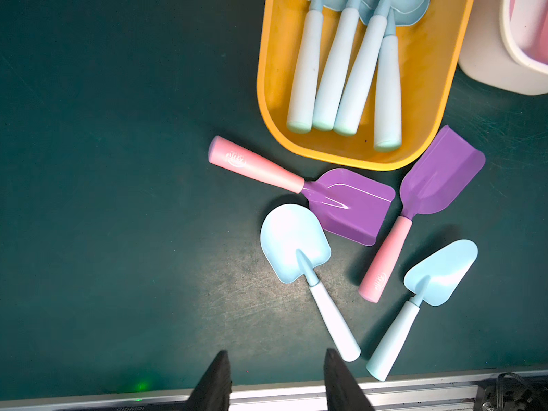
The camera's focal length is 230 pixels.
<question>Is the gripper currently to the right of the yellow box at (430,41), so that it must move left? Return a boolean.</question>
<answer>False</answer>
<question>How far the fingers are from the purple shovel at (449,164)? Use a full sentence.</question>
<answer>Measured from the fingertips, the purple shovel at (449,164) is 0.288 m away.</answer>
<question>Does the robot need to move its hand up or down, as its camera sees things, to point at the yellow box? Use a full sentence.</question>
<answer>From the wrist cam's viewpoint, getting the tool on the yellow box means going up.</answer>
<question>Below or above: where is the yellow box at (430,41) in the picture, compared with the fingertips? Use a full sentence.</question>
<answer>In the picture, the yellow box at (430,41) is above the fingertips.</answer>
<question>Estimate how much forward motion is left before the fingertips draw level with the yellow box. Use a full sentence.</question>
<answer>The axial distance from the jaws to the yellow box is 0.200 m.</answer>
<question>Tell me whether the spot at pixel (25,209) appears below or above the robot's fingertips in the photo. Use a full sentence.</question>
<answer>The spot at pixel (25,209) appears above the robot's fingertips in the photo.</answer>
